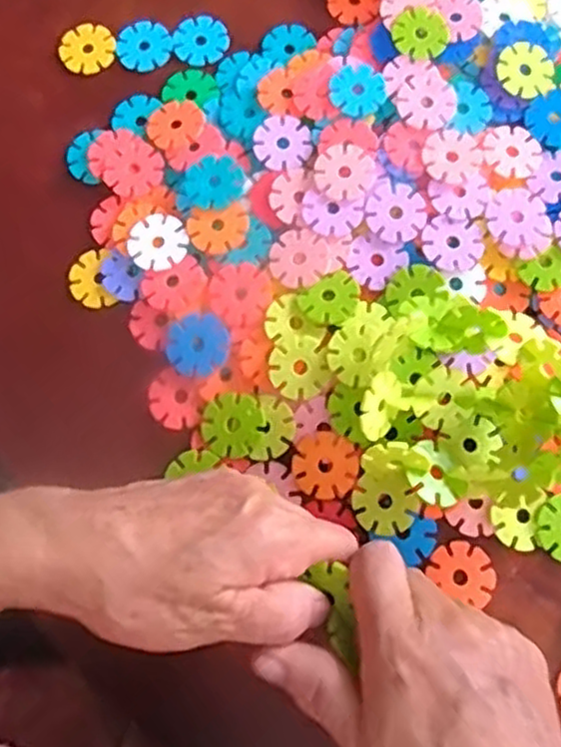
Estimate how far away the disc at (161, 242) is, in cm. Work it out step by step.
Edges: (126, 242), (189, 242)
Actual size ~ 3.3 cm
Size in pixels = 189 - 126 = 63 px
Focal length ~ 740 px
Distance = focal length * actual size / size in pixels = 740 * 3.3 / 63 = 38.8 cm
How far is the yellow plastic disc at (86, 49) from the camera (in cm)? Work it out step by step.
Edges: (57, 49), (115, 49)
Actual size ~ 3.5 cm
Size in pixels = 115 - 57 = 58 px
Distance = focal length * actual size / size in pixels = 740 * 3.5 / 58 = 44.7 cm
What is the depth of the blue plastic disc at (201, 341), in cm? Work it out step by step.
Edges: (164, 345), (230, 345)
Actual size ~ 3.4 cm
Size in pixels = 230 - 164 = 66 px
Distance = focal length * actual size / size in pixels = 740 * 3.4 / 66 = 38.1 cm
